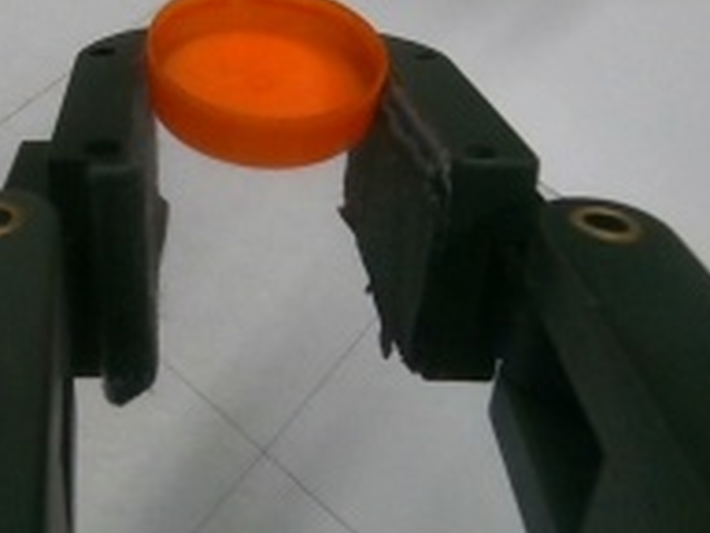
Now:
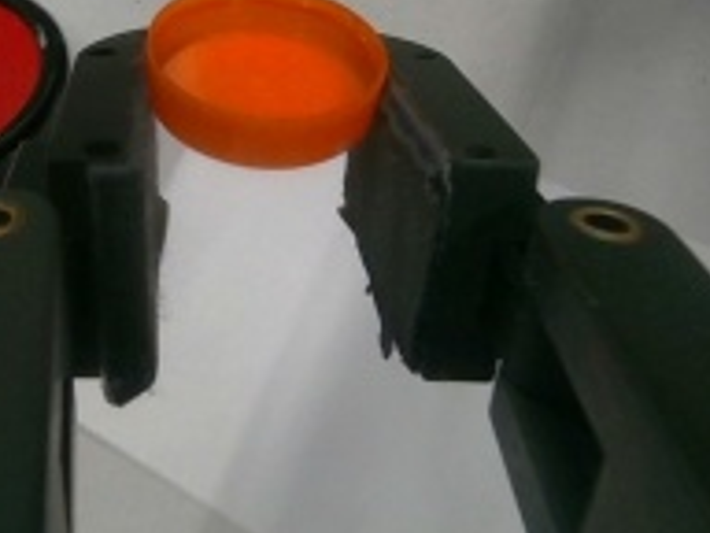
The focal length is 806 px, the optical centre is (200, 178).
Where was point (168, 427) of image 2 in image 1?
hidden
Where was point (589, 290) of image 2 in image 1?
on the gripper
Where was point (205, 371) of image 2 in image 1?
[419, 24]
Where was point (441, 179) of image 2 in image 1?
on the gripper
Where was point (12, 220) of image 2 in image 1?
on the gripper
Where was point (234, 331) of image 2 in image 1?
[445, 5]
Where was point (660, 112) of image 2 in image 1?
out of view
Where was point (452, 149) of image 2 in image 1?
on the gripper
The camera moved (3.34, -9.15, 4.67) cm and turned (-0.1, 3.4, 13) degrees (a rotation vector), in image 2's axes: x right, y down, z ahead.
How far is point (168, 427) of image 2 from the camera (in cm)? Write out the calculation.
Same point in image 1: hidden, so can't triangulate
Depth ≈ 16.0 cm
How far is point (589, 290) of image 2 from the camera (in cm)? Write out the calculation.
Same point in image 1: it moves with the camera, so can't triangulate
Depth ≈ 6.5 cm
